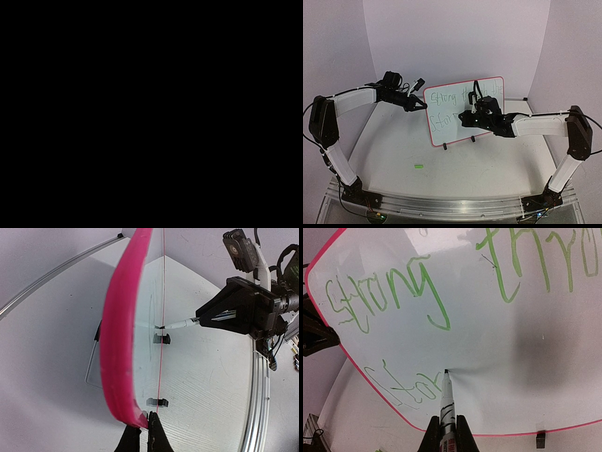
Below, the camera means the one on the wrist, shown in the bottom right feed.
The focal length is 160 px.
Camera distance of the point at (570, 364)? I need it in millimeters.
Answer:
About 110 mm
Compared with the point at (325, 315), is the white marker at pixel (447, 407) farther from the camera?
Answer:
No
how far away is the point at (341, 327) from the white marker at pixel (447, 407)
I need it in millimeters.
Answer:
About 138 mm
